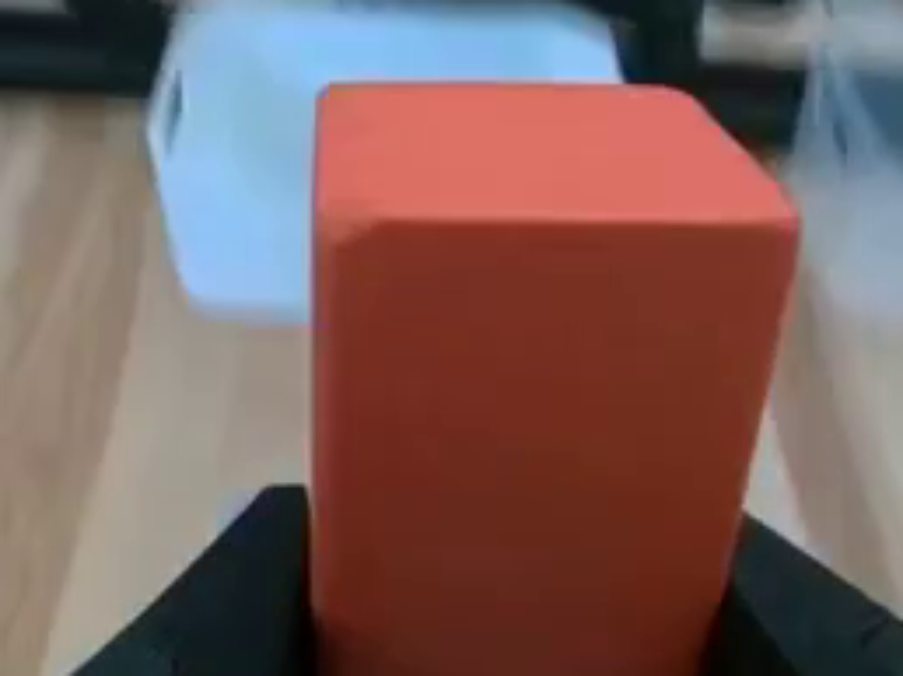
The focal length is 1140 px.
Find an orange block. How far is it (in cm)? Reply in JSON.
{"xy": [551, 218], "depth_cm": 6.9}
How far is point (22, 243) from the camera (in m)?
0.513
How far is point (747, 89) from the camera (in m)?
0.607
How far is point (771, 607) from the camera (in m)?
0.078
